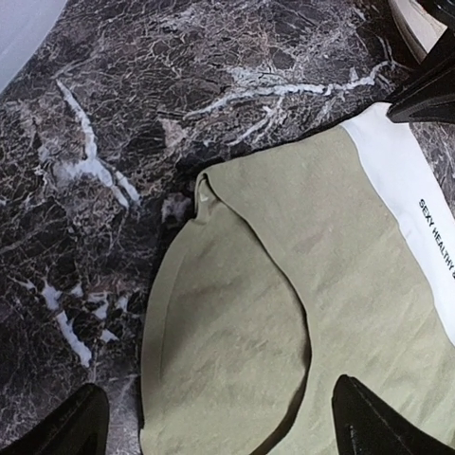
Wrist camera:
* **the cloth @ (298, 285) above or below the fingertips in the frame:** above
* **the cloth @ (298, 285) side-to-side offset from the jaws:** 0.040 meters to the right
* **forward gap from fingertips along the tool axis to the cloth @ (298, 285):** 0.073 meters
